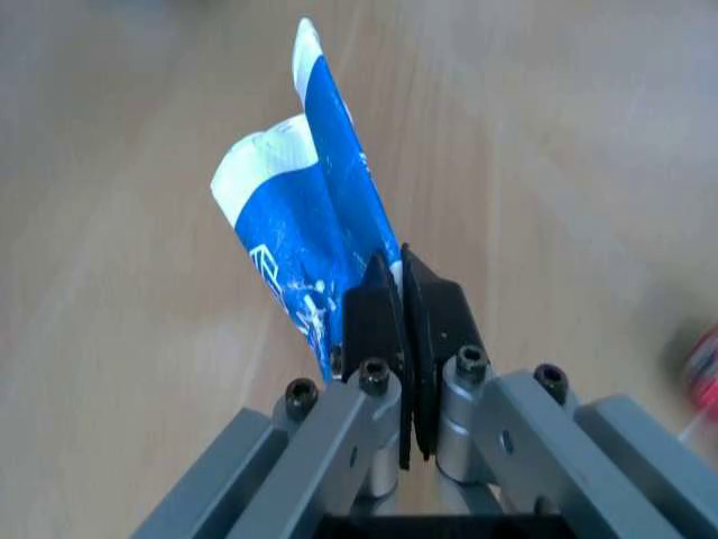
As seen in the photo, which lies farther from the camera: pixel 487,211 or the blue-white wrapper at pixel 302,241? Pixel 487,211.
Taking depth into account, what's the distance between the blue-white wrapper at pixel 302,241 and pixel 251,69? About 274 millimeters.
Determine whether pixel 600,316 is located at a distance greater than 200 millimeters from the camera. Yes.
